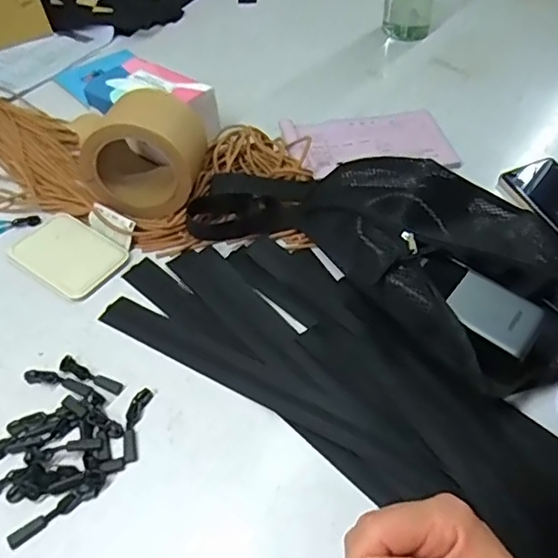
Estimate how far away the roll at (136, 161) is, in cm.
56.0
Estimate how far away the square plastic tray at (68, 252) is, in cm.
54.3
